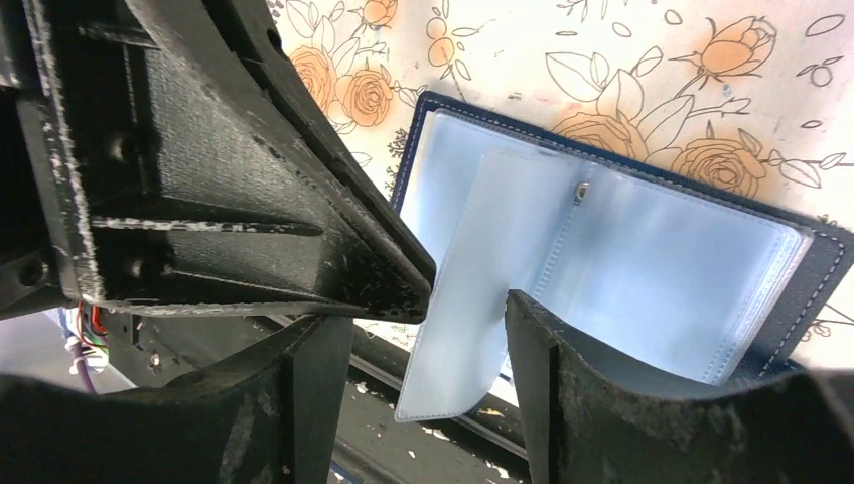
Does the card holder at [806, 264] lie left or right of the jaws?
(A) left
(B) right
(B) right
